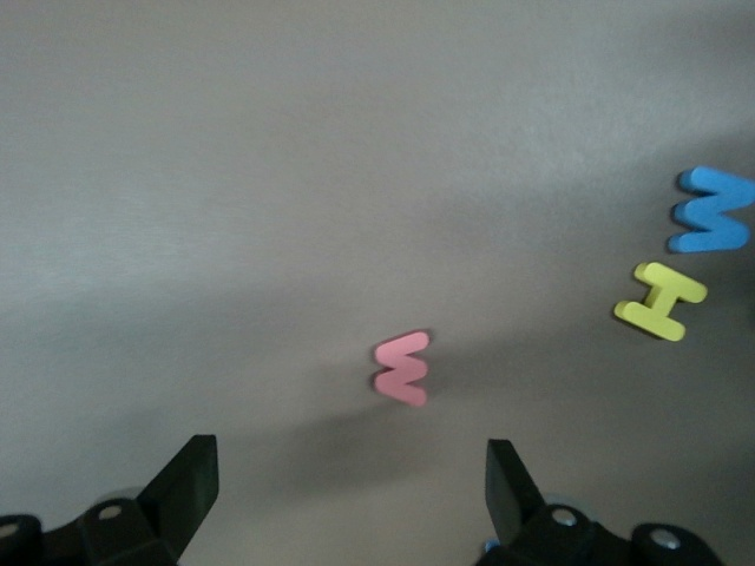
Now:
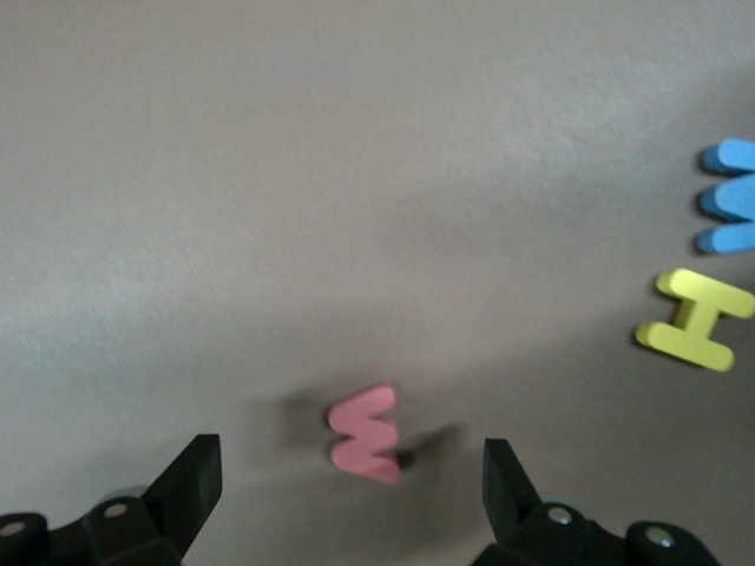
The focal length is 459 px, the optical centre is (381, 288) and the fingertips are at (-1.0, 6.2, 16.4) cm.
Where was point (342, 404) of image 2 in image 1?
[386, 343]
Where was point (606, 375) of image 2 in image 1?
[590, 339]
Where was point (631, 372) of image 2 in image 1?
[608, 337]
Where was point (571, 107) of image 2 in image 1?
[585, 130]
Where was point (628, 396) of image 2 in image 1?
[605, 356]
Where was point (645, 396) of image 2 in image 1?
[617, 357]
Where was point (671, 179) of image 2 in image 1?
[655, 193]
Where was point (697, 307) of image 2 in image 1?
[662, 292]
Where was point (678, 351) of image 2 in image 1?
[644, 324]
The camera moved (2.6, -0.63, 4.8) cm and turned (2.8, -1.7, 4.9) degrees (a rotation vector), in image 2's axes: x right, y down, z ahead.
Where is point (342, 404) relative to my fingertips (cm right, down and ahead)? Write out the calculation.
Same point in image 1: (386, 343)
Lens distortion: small
With the camera's turn undone = (386, 343) rotated by (-2.8, 1.7, -4.9) degrees = (405, 365)
Parallax in x = 405 - 342 = 63 px
Pixels from centre = 405 - 381 = 24 px
Depth = (focal length * move right - pixels from centre * move ahead) / parallax = (459 * 2.6 - 24 * 4.8) / 63 = (1193.4 - 115.2) / 63 = 1078.2 / 63 = 17.1 cm
Right of the camera = (x - centre x) * depth / focal length = (342 - 381) * 17.1 / 459 = -1.5 cm
Down from the camera = (y - centre y) * depth / focal length = (404 - 288) * 17.1 / 459 = 4.3 cm
From the fingertips = (right, down, depth) - fingertips = (-1.5, 4.3, 17.1) - (-1.0, 6.2, 16.4) = (-0.5, -1.9, 0.7) cm
Between the fingers? no
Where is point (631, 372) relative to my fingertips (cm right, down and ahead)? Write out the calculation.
Same point in image 1: (608, 337)
Lens distortion: small
With the camera's turn undone = (608, 337) rotated by (-2.8, 1.7, -4.9) degrees = (631, 340)
Parallax in y = 340 - 372 = -32 px
Pixels from centre = 340 - 288 = 52 px
Depth = (focal length * move down - pixels from centre * move ahead) / parallax = (459 * (-0.63) - 52 * 4.8) / (-32) = (-289.17 - 249.6) / (-32) = -538.77 / (-32) = 16.8 cm
Right of the camera ~ 9.3 cm
Down from the camera ~ 3.1 cm
From the fingertips = (right, down, depth) - fingertips = (9.3, 3.1, 16.8) - (-1.0, 6.2, 16.4) = (10.3, -3.1, 0.4) cm
Between the fingers? no
